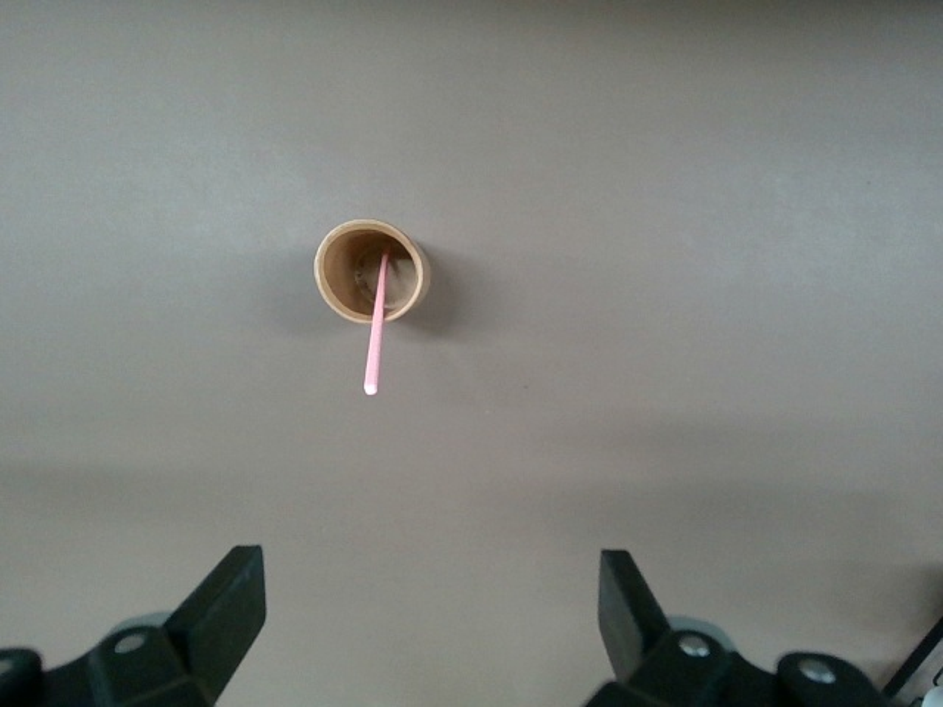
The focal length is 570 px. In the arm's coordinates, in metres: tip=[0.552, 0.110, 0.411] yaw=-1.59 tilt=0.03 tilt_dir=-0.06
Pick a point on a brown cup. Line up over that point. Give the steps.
Brown cup: at (348, 257)
Going straight down, the gripper lands at: (460, 379)
Error right in the picture ≈ -0.092 m
Error up in the picture ≈ 0.116 m
Picture right, in the arm's axes = (cos(yaw), sin(yaw)) = (cos(-1.59), sin(-1.59)) = (-0.019, -1.000)
Picture up, in the arm's axes = (-sin(yaw), cos(yaw)) = (1.000, -0.019)
Move = error right * picture right + error up * picture up = -0.092 * (-0.019, -1.000) + 0.116 * (1.000, -0.019) = (0.118, 0.090) m
New position = tip + move = (0.552, 0.110) + (0.118, 0.090) = (0.670, 0.200) m
Distance to move = sqrt(0.118^2 + 0.090^2) = 0.148 m
Lined up to begin with (within 0.02 m)? 0.148 >= 0.02, so no
